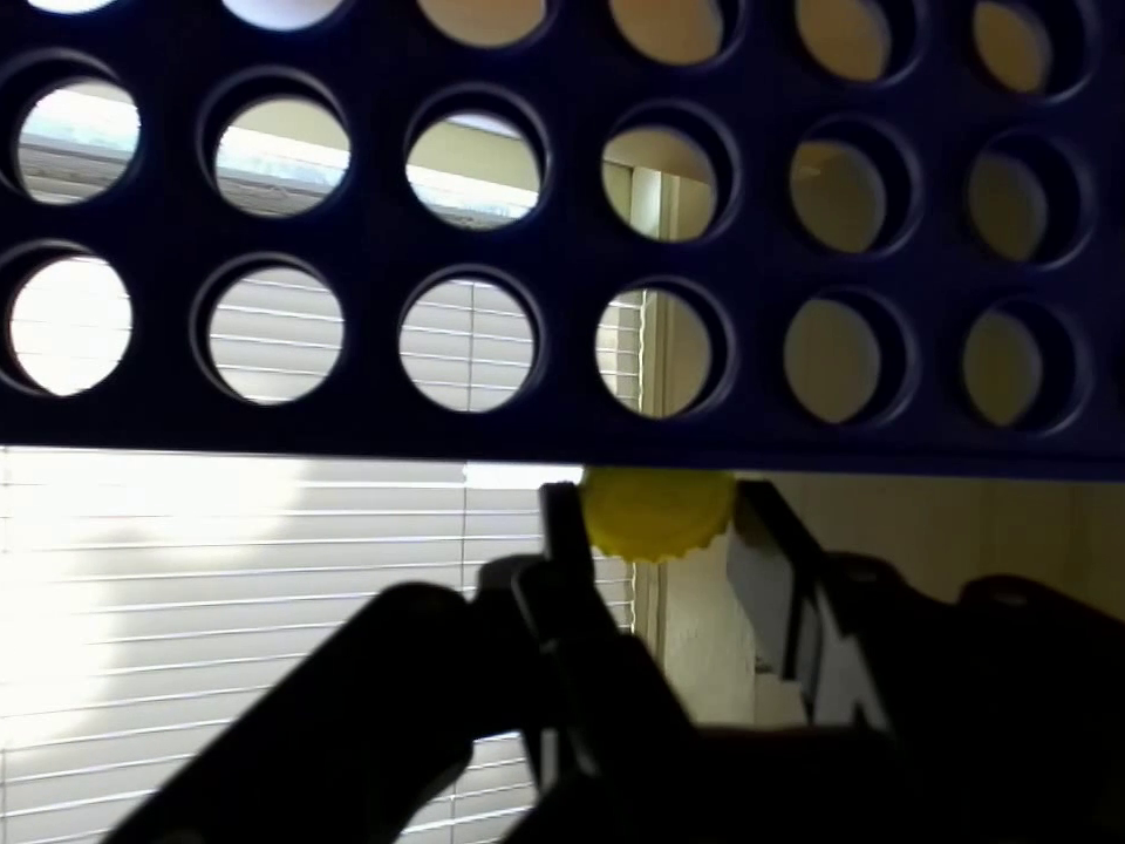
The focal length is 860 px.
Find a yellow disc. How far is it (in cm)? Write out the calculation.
Position in the image: (656, 516)
Edge pixels: (656, 562), (658, 469)
Apparent size = √((658 - 656)² + (562 - 469)²) = 93 px
True size ≈ 1.8 cm
Distance = focal length · true size / apparent size = 860 · 1.8 / 93 = 16.6 cm
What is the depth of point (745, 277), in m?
0.160
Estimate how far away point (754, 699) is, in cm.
82.8
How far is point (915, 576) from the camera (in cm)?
94.9
